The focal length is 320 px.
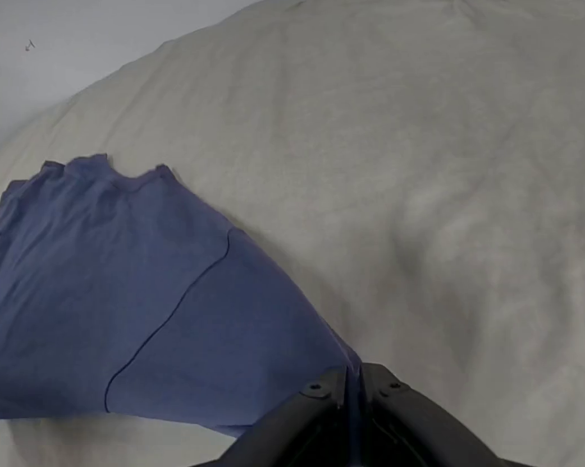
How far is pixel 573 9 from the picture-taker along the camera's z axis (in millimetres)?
323

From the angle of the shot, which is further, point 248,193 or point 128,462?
point 248,193

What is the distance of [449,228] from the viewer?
0.20m

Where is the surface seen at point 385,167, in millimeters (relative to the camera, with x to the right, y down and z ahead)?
(75, -55, 249)

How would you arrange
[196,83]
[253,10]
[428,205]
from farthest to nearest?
1. [253,10]
2. [196,83]
3. [428,205]

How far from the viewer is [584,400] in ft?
0.35

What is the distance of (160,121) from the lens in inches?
16.73

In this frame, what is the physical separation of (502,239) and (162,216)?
277mm

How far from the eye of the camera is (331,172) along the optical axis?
10.36 inches

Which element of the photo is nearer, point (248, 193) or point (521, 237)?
point (521, 237)

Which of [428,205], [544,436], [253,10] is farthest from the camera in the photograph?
[253,10]

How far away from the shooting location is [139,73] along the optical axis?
691 millimetres

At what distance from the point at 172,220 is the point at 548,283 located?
29.3 cm

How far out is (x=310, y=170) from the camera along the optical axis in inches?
10.71

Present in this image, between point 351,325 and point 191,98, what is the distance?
1.337 ft

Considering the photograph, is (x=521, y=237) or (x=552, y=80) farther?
(x=552, y=80)

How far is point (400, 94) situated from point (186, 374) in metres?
0.32

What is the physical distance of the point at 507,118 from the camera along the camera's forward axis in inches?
9.37

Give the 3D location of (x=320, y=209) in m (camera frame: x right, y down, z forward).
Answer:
(0.021, -0.018, 0.244)

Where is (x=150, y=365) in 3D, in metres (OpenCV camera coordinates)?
(-0.104, 0.092, 0.204)

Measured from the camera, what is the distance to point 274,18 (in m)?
0.62

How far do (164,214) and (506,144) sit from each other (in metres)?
0.31

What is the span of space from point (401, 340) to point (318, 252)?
0.08m
